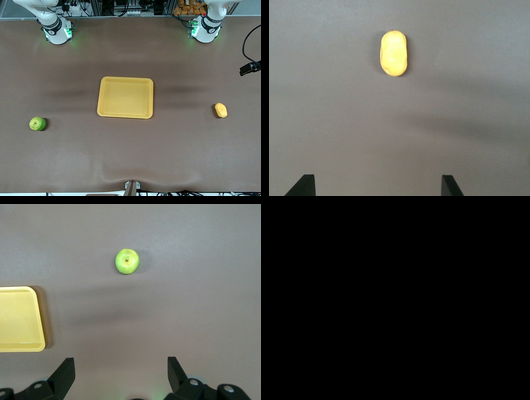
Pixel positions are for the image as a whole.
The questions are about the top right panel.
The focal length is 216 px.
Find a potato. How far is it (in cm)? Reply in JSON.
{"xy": [395, 53], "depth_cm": 41.1}
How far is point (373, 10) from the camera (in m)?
0.448
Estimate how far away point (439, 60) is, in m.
0.469
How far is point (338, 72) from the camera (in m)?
0.490
